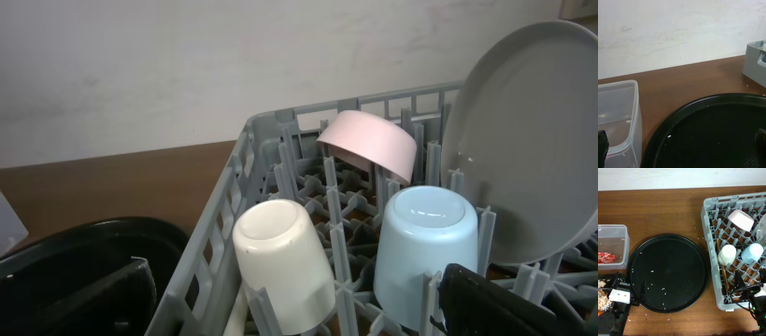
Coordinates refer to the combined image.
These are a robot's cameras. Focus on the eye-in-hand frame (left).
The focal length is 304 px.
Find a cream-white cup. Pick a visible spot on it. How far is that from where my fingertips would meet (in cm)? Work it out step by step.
Where the fingertips would meet: pixel (295, 278), depth ≈ 9.5 cm
Cream-white cup: pixel (280, 252), depth ≈ 20.1 cm
Forward = object depth − fingertip depth = 20.1 − 9.5 = 10.6 cm
Right of the fingertips ≈ -1.1 cm
Down from the fingertips ≈ 2.2 cm
Straight-line distance = √(forward² + right² + down²) = √(10.6² + (-1.1)² + 2.2²) = 10.9 cm
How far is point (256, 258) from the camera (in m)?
0.20
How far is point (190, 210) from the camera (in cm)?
44.9
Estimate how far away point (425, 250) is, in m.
0.18
